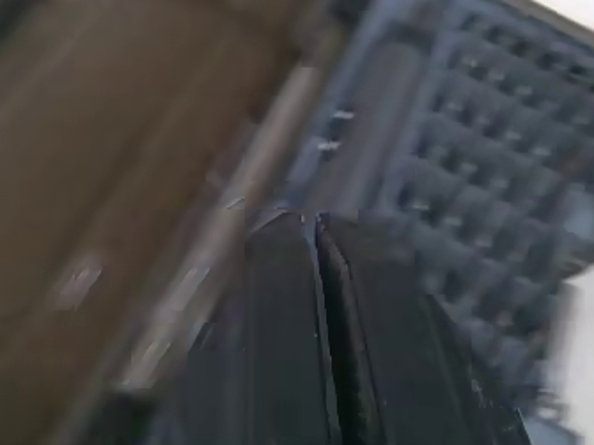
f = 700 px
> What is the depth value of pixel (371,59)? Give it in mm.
172
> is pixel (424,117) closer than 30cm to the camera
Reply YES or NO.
YES.
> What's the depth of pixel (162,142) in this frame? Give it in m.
0.164
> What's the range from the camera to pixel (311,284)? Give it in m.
0.075
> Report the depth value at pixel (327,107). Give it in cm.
16.8
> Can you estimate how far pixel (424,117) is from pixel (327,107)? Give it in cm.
2.3
